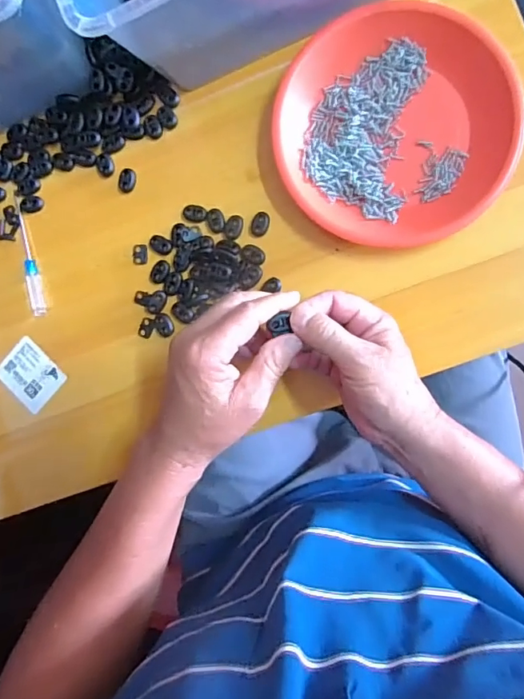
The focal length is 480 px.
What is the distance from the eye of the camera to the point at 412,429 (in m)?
0.328

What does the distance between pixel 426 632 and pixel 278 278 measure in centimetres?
27.1

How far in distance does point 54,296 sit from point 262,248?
0.670 ft

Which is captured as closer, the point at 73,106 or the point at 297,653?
the point at 297,653

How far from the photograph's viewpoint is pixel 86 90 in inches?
16.63

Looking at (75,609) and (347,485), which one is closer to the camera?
(75,609)

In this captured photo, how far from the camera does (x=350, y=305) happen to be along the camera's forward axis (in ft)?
1.165

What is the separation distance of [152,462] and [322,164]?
0.889 feet

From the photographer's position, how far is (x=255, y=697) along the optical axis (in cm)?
24.9

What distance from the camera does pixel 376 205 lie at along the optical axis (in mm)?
385

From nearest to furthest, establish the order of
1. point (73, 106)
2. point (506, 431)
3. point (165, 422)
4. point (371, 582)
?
point (371, 582), point (165, 422), point (73, 106), point (506, 431)

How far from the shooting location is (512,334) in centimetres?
38.2

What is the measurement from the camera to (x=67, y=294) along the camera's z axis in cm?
45.8

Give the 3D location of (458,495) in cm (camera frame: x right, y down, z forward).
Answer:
(14.1, 10.3, 34.2)

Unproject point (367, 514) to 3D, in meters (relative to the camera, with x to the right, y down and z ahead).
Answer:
(0.081, 0.123, 0.368)

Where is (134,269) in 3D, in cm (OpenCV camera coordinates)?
(-11.5, -7.5, 44.1)

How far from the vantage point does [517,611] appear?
11.49 inches

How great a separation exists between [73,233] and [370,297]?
282mm

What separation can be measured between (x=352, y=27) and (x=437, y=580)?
1.359ft

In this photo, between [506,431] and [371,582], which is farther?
[506,431]

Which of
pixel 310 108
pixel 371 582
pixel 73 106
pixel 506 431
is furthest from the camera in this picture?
pixel 506 431

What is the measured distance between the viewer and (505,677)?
23.5 cm

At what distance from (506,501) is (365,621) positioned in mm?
125
